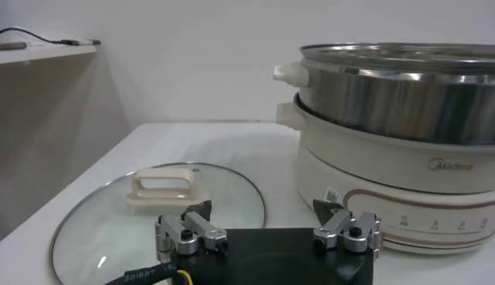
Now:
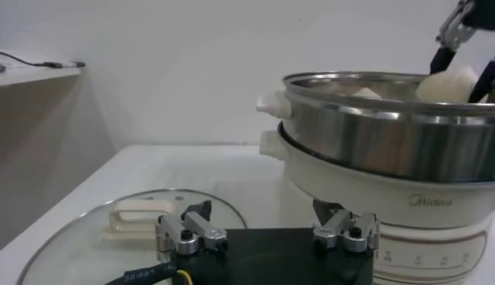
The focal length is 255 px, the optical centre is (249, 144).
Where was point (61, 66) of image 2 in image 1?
[78, 43]
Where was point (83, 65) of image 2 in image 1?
[99, 43]
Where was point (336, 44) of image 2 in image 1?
[354, 15]
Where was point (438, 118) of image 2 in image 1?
[463, 77]
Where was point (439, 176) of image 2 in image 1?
[462, 139]
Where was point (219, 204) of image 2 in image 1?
[235, 178]
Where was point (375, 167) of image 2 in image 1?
[394, 131]
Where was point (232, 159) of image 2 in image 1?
[246, 134]
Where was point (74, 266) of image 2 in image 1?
[101, 229]
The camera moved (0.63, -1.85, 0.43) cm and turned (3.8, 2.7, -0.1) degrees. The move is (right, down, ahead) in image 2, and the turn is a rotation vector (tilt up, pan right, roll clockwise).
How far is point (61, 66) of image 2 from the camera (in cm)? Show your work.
Match in image 1: (78, 43)
Lens distortion: small
Without the rotation = (78, 43) rotated by (-3.8, -2.7, 0.1) degrees = (65, 59)
Parallax in y = 59 - 66 = -7 px, too small to triangulate
Estimated depth: about 60.4 cm
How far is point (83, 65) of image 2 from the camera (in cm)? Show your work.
Match in image 1: (99, 43)
Lens distortion: small
Without the rotation = (99, 43) rotated by (-3.8, -2.7, 0.1) degrees = (86, 59)
Parallax in y = 59 - 65 = -6 px, too small to triangulate
Estimated depth: about 65.5 cm
